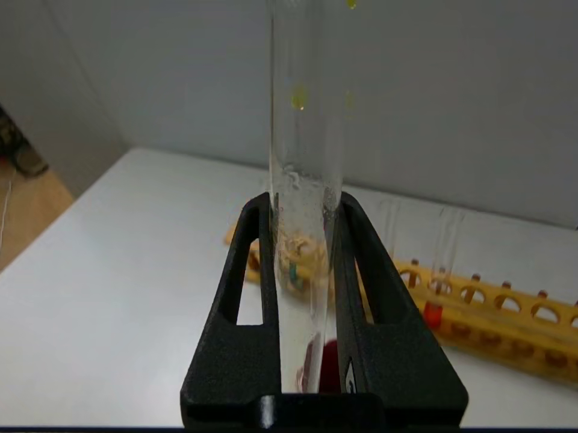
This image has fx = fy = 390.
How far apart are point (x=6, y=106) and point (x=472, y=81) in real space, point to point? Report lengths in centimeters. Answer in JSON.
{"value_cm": 105.8}

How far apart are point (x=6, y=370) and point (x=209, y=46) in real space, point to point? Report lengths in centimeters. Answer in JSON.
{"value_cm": 51.8}

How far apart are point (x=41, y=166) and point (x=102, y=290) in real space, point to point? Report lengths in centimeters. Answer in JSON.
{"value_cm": 210.7}

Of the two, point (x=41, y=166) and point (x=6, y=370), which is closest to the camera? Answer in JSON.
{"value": "point (x=6, y=370)"}

